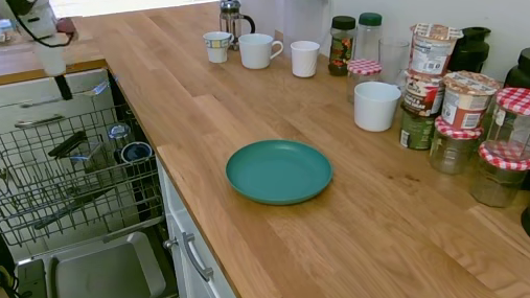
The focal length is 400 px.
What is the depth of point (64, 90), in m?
0.948
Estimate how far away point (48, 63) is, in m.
0.819
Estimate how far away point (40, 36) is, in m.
0.796
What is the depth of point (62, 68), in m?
0.837
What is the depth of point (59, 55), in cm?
82.3
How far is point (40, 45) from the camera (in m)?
0.802
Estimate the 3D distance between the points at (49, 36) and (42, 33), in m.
0.018
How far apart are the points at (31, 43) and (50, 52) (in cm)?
3.6
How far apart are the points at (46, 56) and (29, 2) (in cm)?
11.3
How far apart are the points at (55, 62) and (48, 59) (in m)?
0.014
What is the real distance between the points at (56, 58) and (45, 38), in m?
0.042
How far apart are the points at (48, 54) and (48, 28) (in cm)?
5.1
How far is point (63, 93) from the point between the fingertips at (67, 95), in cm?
1.8
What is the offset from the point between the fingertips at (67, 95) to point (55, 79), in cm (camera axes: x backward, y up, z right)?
4.9, 2.9, -0.2
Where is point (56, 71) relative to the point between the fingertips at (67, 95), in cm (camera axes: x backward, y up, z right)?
13.4, 3.1, 4.5
